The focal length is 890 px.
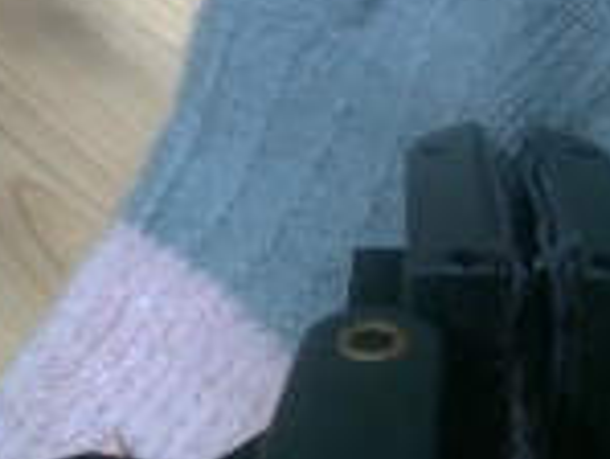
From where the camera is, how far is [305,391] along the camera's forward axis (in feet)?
0.211

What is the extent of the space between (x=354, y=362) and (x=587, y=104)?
5.1cm

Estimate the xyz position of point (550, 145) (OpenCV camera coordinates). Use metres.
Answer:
(0.026, -0.009, 0.091)

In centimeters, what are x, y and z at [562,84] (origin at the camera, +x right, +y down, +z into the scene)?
(3.1, -1.8, 10.4)

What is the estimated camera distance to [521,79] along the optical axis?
10.7cm

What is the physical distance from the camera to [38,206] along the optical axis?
22.0 centimetres

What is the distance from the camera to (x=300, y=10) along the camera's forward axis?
5.12 inches

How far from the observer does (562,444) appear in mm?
77

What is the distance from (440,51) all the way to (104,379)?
93mm

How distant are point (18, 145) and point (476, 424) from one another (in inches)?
7.01

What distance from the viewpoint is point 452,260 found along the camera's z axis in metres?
0.073

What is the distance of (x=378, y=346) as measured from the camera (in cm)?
7.0

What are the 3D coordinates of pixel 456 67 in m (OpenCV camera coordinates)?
(0.020, -0.021, 0.114)

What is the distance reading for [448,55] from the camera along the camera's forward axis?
115mm

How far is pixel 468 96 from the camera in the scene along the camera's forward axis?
0.369ft

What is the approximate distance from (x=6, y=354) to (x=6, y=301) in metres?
0.012
